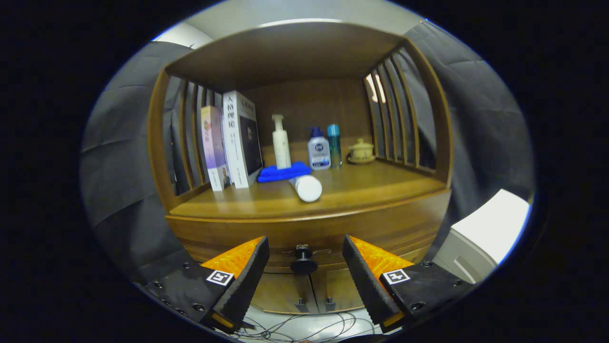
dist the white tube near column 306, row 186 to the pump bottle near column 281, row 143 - 9.5 in.
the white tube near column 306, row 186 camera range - 8.8 in.
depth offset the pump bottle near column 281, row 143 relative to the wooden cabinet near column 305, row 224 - 8.7 in.
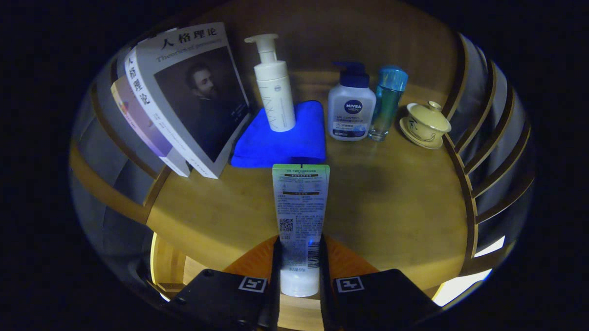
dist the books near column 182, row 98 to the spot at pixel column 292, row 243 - 8.1 in.
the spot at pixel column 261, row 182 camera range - 8.6 in.
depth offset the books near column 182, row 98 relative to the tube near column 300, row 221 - 0.9 in.
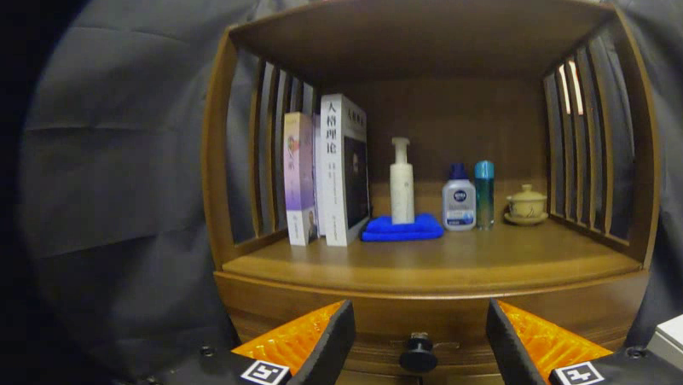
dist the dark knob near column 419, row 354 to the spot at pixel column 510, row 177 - 18.5 in.
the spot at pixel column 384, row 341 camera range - 9.9 in.
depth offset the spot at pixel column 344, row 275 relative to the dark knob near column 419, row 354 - 4.0 in.
